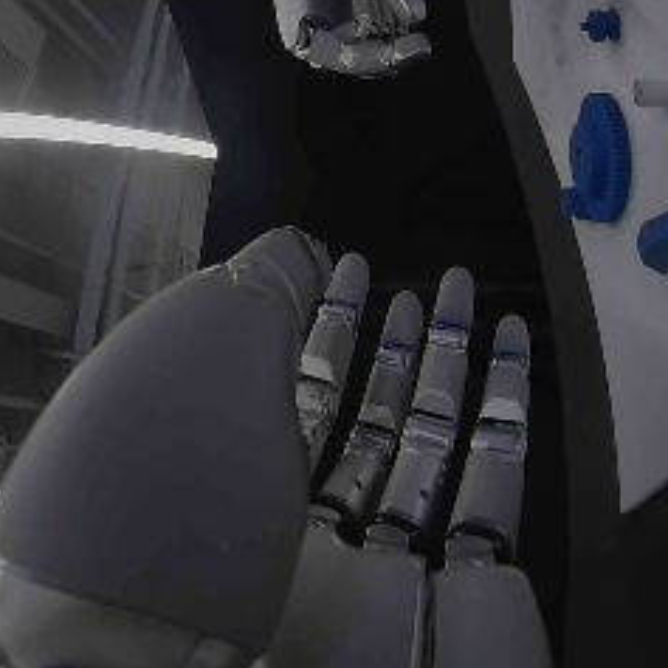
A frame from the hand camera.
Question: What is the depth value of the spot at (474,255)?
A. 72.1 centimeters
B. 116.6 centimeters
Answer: B

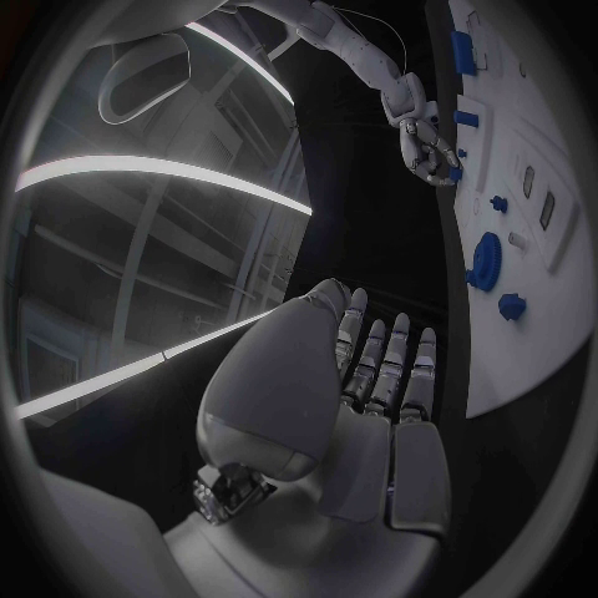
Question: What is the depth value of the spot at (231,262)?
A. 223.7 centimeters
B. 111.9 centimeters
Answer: A

